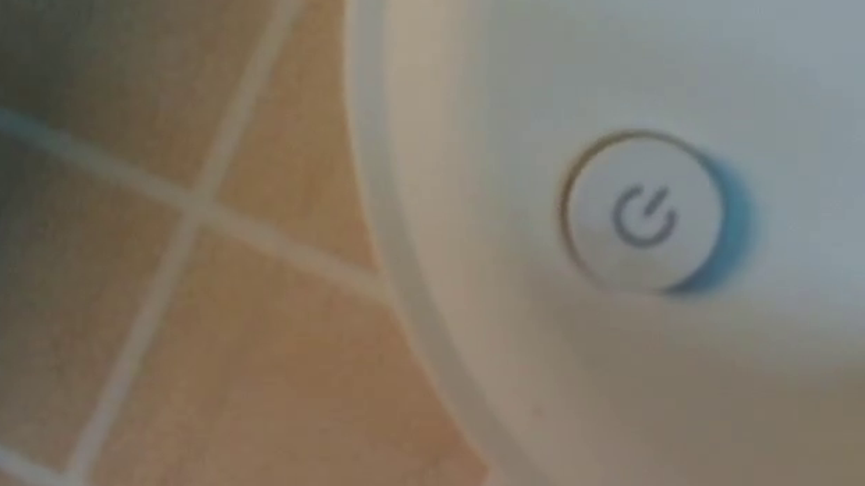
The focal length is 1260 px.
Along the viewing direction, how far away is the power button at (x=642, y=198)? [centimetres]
12.2 centimetres
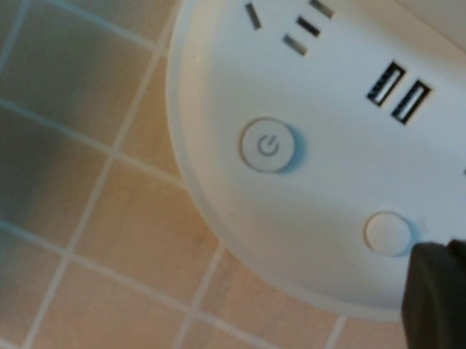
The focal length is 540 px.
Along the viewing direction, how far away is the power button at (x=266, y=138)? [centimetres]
15.4 centimetres
